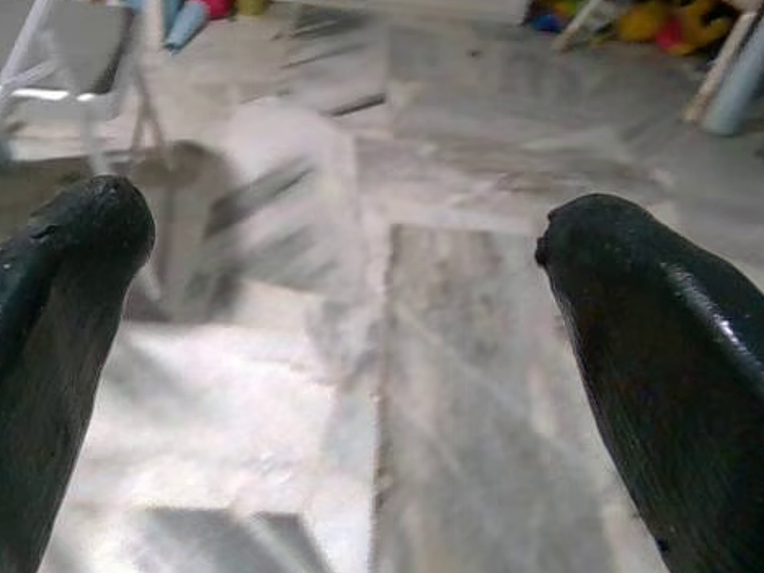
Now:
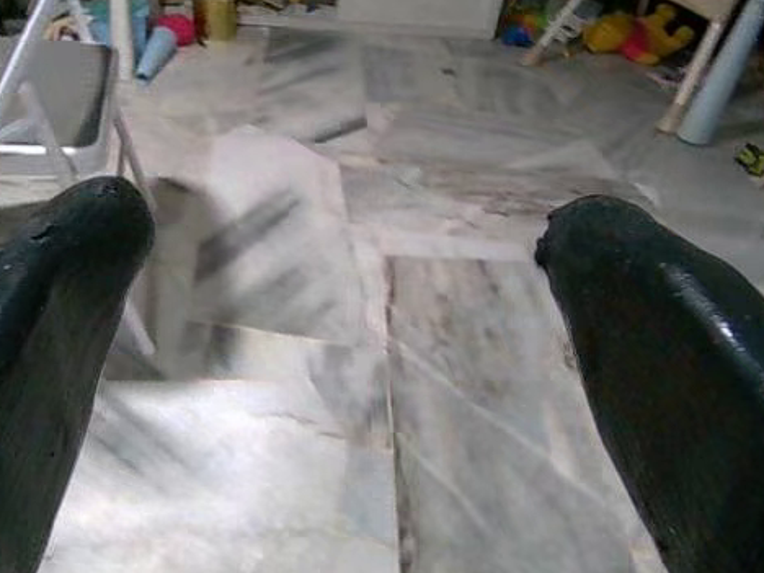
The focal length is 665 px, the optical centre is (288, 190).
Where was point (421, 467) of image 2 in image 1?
[405, 416]
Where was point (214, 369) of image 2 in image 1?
[217, 316]
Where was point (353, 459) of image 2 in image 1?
[340, 405]
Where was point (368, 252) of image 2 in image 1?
[375, 219]
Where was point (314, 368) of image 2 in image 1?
[311, 321]
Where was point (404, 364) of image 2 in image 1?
[398, 323]
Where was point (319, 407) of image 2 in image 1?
[312, 356]
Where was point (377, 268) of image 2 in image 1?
[382, 235]
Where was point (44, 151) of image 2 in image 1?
[64, 96]
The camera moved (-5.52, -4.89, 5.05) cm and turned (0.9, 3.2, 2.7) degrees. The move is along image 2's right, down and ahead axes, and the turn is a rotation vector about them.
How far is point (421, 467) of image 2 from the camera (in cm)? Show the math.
In image 1: (405, 416)
Lens distortion: small
Corrected for the turn = (405, 416) rotated by (-0.9, -3.2, -2.7) degrees = (378, 421)
Shift in y = 421 - 467 = -46 px
Pixels from centre = 421 - 190 = 231 px
Depth = (focal length × move down - pixels from centre × move ahead) / shift = (665 × (-4.89) - 231 × 5.05) / (-46) = (-3251.85 - 1166.55) / (-46) = -4418.4 / (-46) = 96.1 cm
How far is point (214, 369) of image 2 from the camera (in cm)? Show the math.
In image 1: (217, 316)
Lens distortion: small
Corrected for the turn = (217, 316) rotated by (-0.9, -3.2, -2.7) degrees = (185, 332)
Shift in y = 332 - 369 = -37 px
Pixels from centre = 332 - 190 = 142 px
Depth = (focal length × move down - pixels from centre × move ahead) / shift = (665 × (-4.89) - 142 × 5.05) / (-37) = (-3251.85 - 717.1) / (-37) = -3968.95 / (-37) = 107.3 cm
